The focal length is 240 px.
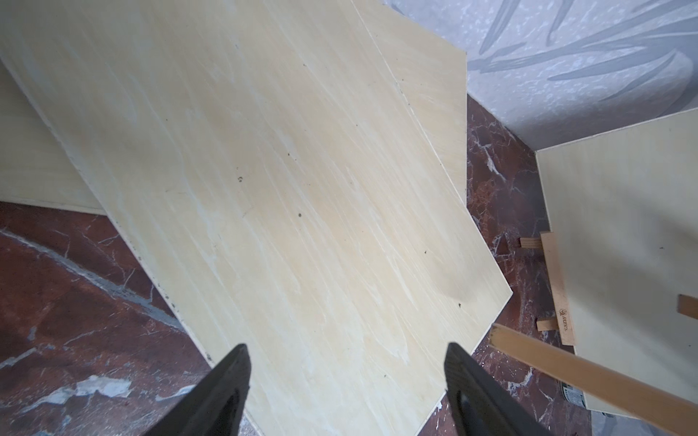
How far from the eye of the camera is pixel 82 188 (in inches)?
7.18

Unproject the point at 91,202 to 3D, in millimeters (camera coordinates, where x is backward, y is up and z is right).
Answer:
(-182, 10, -190)

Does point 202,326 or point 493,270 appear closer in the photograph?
point 202,326

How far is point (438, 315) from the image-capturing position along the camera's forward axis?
0.258 meters

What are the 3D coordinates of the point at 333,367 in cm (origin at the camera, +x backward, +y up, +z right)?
(-21.0, -12.1, -1.1)

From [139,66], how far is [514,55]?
52.0 centimetres

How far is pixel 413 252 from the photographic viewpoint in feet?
0.854

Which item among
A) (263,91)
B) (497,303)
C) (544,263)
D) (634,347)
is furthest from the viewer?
(544,263)

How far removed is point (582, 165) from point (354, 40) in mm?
431

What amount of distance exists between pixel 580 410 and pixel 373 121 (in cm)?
74.3

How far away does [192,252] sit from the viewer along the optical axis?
0.621 ft

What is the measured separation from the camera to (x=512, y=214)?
48.8 cm

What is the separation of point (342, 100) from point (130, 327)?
0.265 metres

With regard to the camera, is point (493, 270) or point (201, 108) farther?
point (493, 270)

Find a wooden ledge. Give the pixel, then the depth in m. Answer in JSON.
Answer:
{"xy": [559, 294], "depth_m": 0.440}

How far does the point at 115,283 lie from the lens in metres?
0.191

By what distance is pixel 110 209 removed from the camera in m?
0.175

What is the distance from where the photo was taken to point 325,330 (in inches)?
8.28
